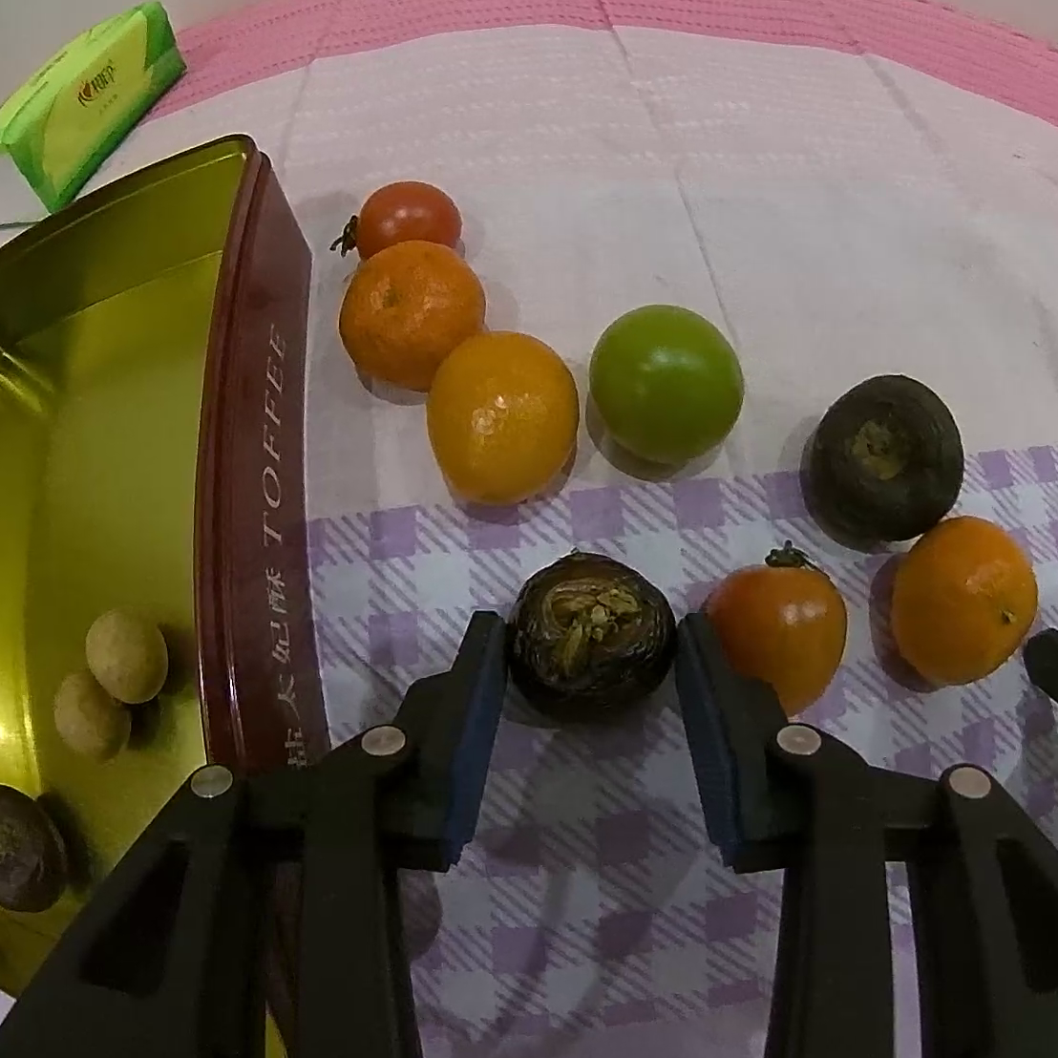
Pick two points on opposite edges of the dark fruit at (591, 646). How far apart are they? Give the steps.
Physical size ≈ 3.5 cm
Opposite edges: (588, 720), (596, 554)
Size in the image = √((596 - 588)² + (720 - 554)²) = 166 px
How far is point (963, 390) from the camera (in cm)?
16.3
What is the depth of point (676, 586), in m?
0.138
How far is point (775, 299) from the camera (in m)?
0.170
